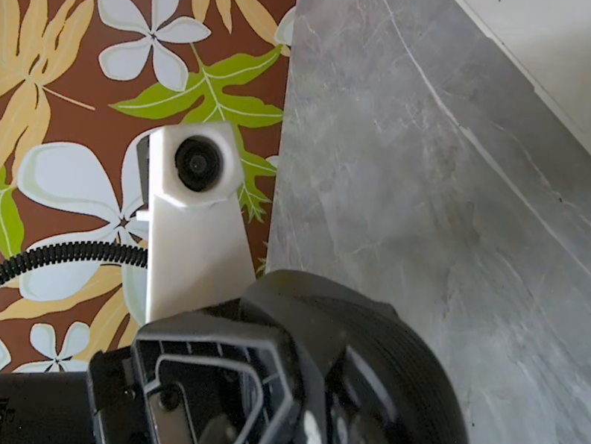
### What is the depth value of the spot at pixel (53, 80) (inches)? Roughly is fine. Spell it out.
Twenty-three inches

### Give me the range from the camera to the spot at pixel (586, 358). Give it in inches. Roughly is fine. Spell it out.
Ten inches

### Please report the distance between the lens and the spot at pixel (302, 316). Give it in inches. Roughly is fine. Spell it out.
Five inches

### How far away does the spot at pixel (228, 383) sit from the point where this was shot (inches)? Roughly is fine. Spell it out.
Seven inches

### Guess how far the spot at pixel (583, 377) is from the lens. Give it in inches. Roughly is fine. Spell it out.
Ten inches

